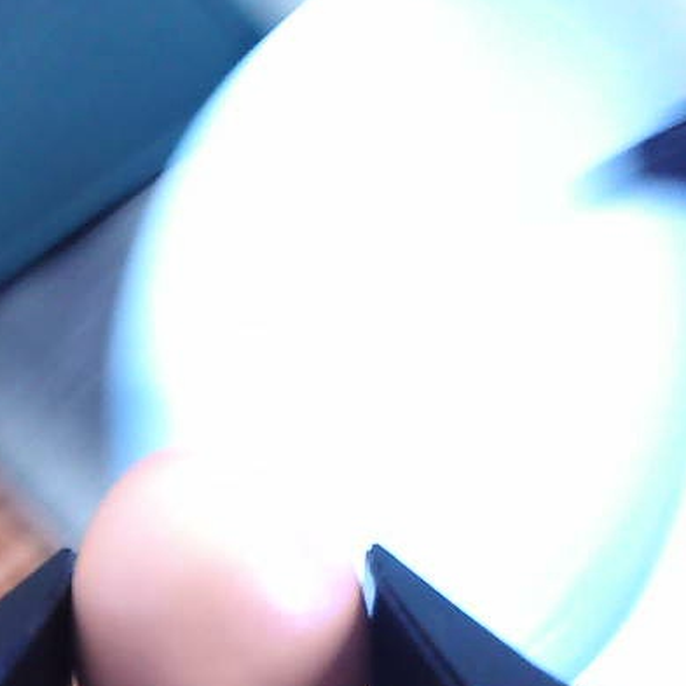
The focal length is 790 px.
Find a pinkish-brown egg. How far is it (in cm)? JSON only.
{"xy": [220, 622], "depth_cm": 8.9}
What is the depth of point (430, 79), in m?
0.219
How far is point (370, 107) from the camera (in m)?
0.214
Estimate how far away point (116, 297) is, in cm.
35.3
